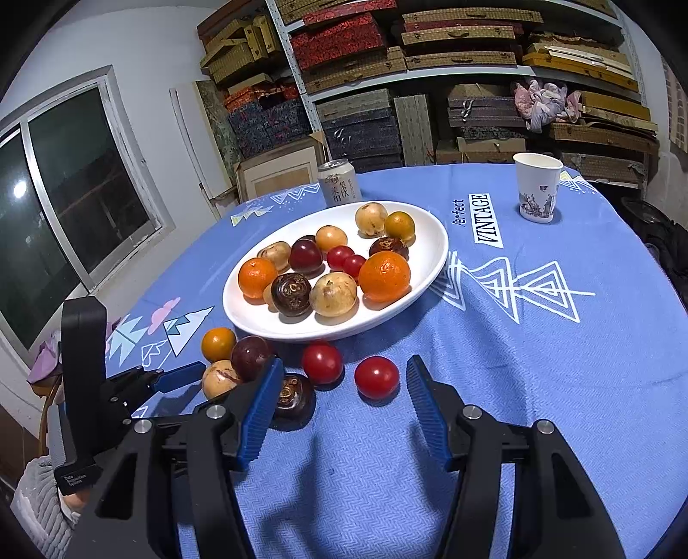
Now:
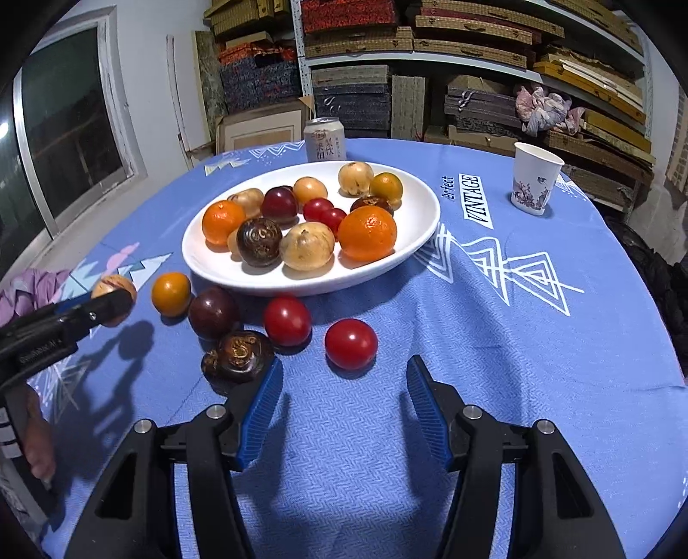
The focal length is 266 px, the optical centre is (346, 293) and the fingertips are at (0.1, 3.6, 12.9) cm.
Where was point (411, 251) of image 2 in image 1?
[426, 286]
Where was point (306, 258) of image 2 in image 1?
[333, 307]
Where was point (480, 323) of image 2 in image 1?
[489, 345]
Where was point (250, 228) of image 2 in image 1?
[282, 284]
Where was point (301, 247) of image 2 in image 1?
[327, 298]
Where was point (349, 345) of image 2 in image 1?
[374, 379]
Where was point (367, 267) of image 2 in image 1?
[387, 307]
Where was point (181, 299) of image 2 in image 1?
[228, 350]
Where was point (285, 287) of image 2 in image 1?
[318, 335]
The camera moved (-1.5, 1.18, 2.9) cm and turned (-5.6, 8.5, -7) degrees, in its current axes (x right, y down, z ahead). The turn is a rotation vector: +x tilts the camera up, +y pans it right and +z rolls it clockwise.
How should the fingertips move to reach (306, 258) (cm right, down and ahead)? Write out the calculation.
Same point in image 1: (333, 307)
Lens distortion: small
Without the rotation = (333, 307) rotated by (5.6, -8.5, 7) degrees = (293, 277)
Parallax in y = 277 − 258 = 19 px
Pixels from centre = 277 − 293 = -16 px
Depth = (focal length × move down − pixels from centre × move ahead) ÷ parallax = (266 × 1.18 − (-16) × 2.9) ÷ 19 = (313.88 − (-46.4)) ÷ 19 = 360.28 ÷ 19 = 19.0 cm
Right of the camera = (x − centre x) × depth ÷ focal length = (306 − 346) × 19.0 ÷ 266 = -2.9 cm
Down from the camera = (y − centre y) × depth ÷ focal length = (258 − 293) × 19.0 ÷ 266 = -2.5 cm
Offset = (right, down, depth) − fingertips = (-2.9, -2.5, 19.0) − (0.1, 3.6, 12.9) = (-3.0, -6.1, 6.1) cm
Between the fingers? no
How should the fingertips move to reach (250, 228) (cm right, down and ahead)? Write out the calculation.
Same point in image 1: (282, 284)
Lens distortion: too large to triangulate
Depth ≈ 20.3 cm
Right of the camera ≈ -7.8 cm
Down from the camera ≈ -5.3 cm
Offset = (right, down, depth) − fingertips = (-7.8, -5.3, 20.3) − (0.1, 3.6, 12.9) = (-7.9, -8.9, 7.4) cm
Between the fingers? no
